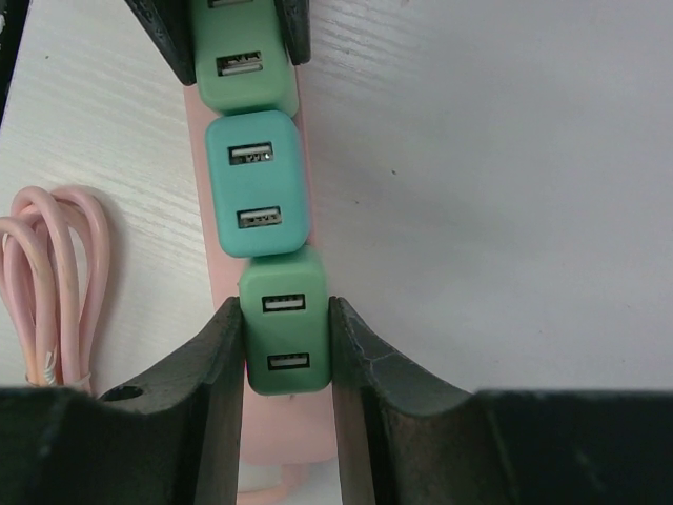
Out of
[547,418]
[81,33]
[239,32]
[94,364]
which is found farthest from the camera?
[94,364]

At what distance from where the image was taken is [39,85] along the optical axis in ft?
0.611

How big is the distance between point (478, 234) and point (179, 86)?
0.478 feet

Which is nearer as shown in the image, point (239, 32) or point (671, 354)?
point (239, 32)

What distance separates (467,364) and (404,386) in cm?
15.0

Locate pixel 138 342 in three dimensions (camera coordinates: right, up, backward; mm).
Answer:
(-94, -43, -206)

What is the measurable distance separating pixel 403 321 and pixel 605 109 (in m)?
0.123

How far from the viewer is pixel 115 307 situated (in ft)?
0.668

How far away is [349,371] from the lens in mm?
90

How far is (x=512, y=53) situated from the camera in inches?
7.71

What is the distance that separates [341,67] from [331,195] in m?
0.053

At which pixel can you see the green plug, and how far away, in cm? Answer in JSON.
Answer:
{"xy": [286, 331], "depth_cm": 13.0}

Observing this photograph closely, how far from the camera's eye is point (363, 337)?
10.6 centimetres

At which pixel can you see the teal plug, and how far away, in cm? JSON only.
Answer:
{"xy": [257, 184], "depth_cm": 12.3}

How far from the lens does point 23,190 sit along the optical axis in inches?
7.00

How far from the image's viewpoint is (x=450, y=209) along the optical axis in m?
0.205

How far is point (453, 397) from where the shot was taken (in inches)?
2.69

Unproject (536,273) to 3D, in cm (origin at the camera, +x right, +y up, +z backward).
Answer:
(8.9, -0.9, -21.1)

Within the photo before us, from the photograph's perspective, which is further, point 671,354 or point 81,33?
point 671,354
